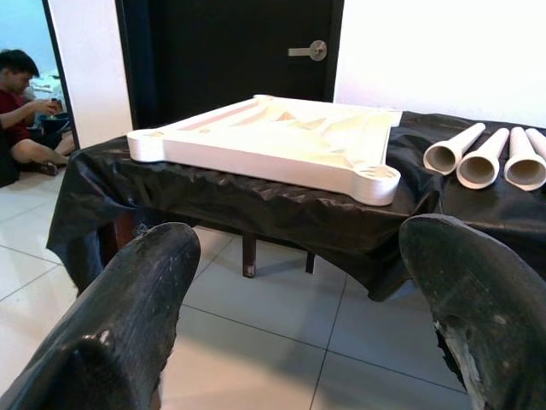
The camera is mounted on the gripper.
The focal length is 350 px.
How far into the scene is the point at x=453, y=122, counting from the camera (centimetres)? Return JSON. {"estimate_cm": 83.9}
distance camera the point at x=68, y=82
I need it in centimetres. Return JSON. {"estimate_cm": 140.7}
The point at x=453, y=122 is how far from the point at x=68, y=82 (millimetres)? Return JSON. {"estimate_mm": 1445}
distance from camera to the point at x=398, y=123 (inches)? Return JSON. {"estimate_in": 31.8}
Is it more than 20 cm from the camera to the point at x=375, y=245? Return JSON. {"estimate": true}
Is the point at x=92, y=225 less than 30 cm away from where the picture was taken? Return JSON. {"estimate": false}
